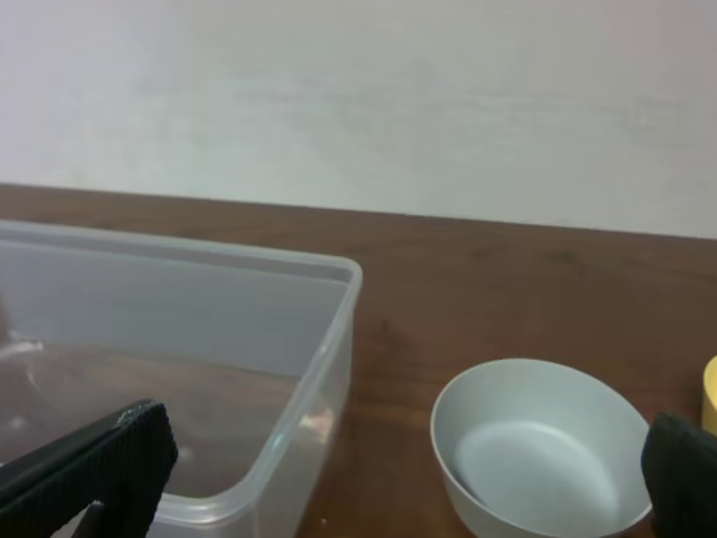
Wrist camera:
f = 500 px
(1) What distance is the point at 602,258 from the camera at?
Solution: about 50.9 cm
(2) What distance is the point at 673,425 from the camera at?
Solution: about 8.2 cm
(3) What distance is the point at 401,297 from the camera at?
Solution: about 45.6 cm
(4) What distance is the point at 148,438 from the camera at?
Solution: about 9.3 cm
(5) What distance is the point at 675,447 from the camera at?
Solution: about 7.8 cm
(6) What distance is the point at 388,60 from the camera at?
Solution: about 53.2 cm
